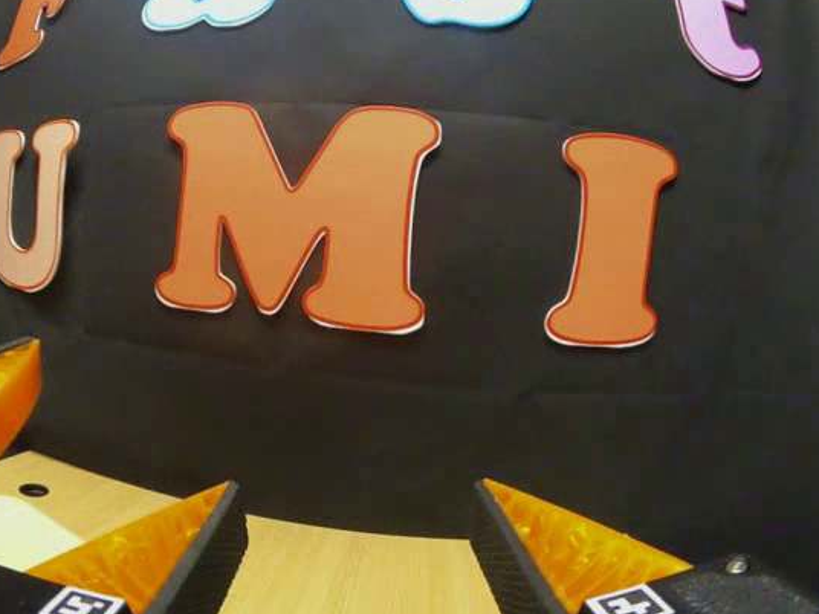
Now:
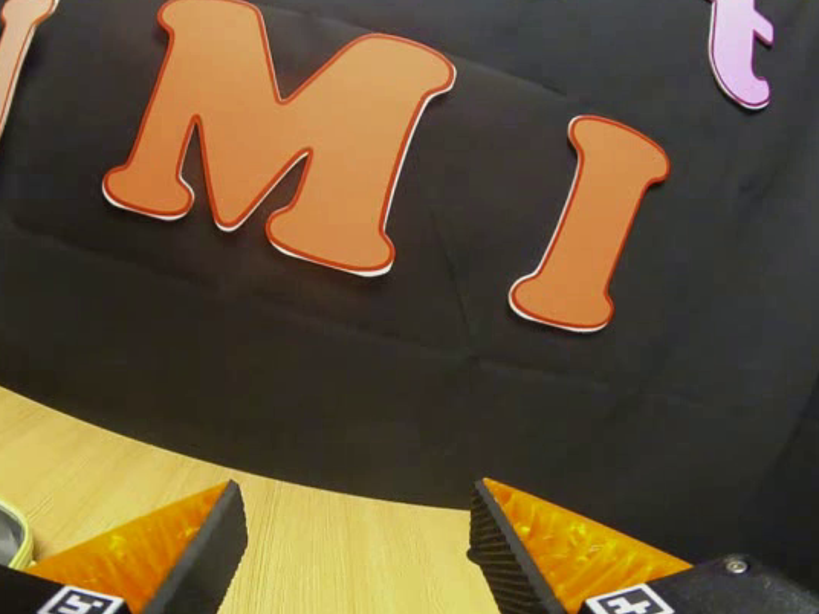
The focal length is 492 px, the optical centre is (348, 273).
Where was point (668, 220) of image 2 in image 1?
[691, 217]
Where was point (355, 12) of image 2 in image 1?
[337, 91]
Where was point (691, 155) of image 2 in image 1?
[696, 145]
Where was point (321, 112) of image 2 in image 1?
[328, 191]
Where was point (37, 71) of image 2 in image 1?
[77, 194]
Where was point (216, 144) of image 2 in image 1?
[243, 238]
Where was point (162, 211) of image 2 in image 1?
[211, 305]
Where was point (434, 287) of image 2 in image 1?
[469, 332]
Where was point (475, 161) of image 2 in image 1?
[481, 206]
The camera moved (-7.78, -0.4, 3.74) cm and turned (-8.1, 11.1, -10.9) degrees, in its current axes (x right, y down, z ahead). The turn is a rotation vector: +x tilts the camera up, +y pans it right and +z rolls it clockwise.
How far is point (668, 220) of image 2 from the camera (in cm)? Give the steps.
In image 1: (691, 217)
Lens distortion: too large to triangulate
Estimated depth ≈ 56.8 cm
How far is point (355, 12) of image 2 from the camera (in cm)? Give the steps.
In image 1: (337, 91)
Lens distortion: too large to triangulate
Estimated depth ≈ 51.5 cm
